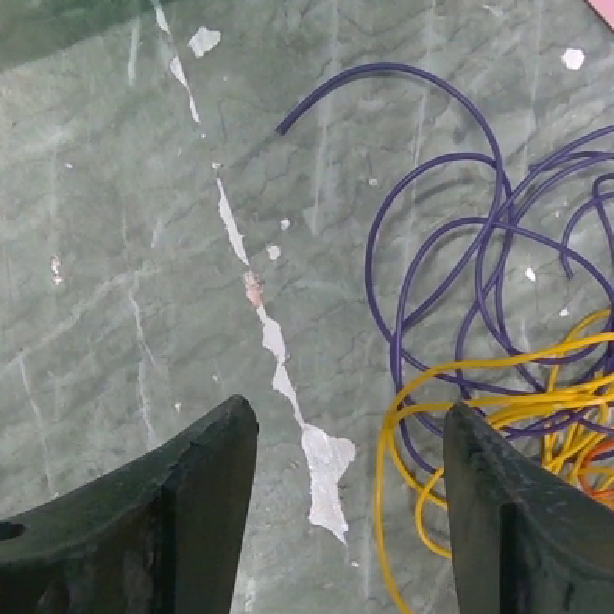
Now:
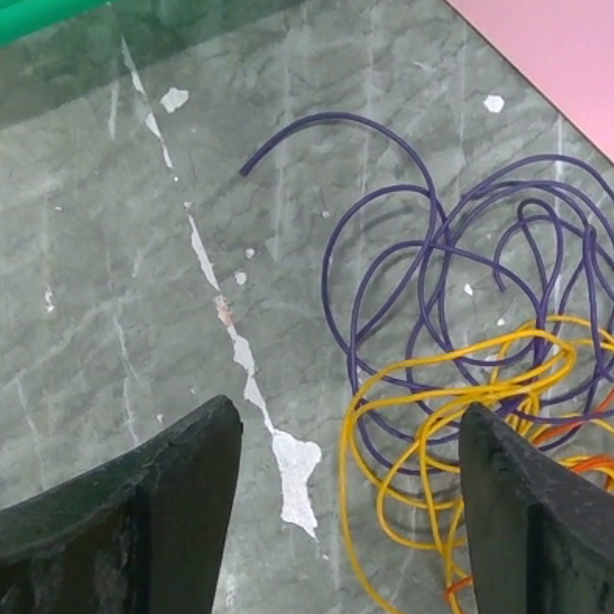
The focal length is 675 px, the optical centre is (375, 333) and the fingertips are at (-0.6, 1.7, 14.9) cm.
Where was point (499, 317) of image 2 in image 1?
[563, 306]
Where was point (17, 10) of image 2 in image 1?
out of view
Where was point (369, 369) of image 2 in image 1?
[415, 362]
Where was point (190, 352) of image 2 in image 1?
[214, 335]
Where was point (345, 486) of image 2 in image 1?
[380, 490]
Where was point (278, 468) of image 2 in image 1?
[307, 466]
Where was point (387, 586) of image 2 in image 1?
[420, 597]
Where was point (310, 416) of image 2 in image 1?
[346, 411]
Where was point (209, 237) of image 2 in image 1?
[239, 204]
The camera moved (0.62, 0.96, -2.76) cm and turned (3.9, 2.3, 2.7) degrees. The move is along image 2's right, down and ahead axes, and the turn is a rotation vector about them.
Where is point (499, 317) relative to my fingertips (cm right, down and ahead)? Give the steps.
In image 1: (563, 306)
Lens distortion: small
Corrected for the turn = (563, 306) rotated by (-3.9, -2.3, -2.7) degrees = (534, 344)
Shift in x = 534 - 499 = 35 px
Pixels from centre = 534 - 375 = 159 px
Depth = (focal length × move right - pixels from centre × move ahead) / shift = (675 × 0.62 - 159 × (-2.76)) / 35 = (418.5 - (-438.84)) / 35 = 857.34 / 35 = 24.5 cm
Right of the camera = (x - centre x) × depth / focal length = (499 - 375) × 24.5 / 675 = 4.5 cm
Down from the camera = (y - centre y) × depth / focal length = (317 - 333) × 24.5 / 675 = -0.6 cm
Offset = (right, down, depth) - fingertips = (4.5, -0.6, 24.5) - (-0.6, 1.7, 14.9) = (5.1, -2.3, 9.6) cm
Between the fingers? no
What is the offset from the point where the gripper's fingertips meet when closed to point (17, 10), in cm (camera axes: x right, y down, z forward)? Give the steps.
In image 1: out of view, so can't triangulate
Depth ≈ 17.0 cm
Right of the camera = (x - centre x) × depth / focal length = (17 - 375) × 17.0 / 675 = -9.0 cm
Down from the camera = (y - centre y) × depth / focal length = (10 - 333) × 17.0 / 675 = -8.1 cm
Offset = (right, down, depth) - fingertips = (-9.0, -8.1, 17.0) - (-0.6, 1.7, 14.9) = (-8.4, -9.8, 2.1) cm
Between the fingers? no
